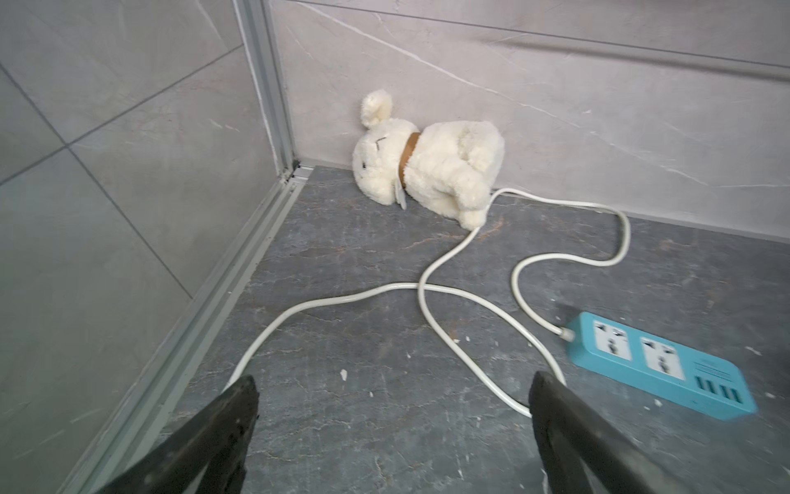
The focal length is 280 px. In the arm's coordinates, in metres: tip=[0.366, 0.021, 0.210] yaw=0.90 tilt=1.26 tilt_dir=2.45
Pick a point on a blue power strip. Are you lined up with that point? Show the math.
Blue power strip: pixel (687, 376)
Spot straight below the gripper: (381, 477)
Error right in the picture ≈ 0.314 m
Error up in the picture ≈ 0.076 m
Picture right, in the arm's axes = (cos(yaw), sin(yaw)) = (cos(0.90), sin(0.90)) = (0.622, 0.783)
Picture up, in the arm's axes = (-sin(yaw), cos(yaw)) = (-0.783, 0.622)
Move = error right × picture right + error up × picture up = 0.314 × (0.622, 0.783) + 0.076 × (-0.783, 0.622) = (0.136, 0.293) m
Target = tip + move = (0.366, 0.021) + (0.136, 0.293) = (0.502, 0.314) m
Length of the move = √(0.136² + 0.293²) = 0.323 m
Lined up (within 0.02 m)? 0.323 ≥ 0.02, so no
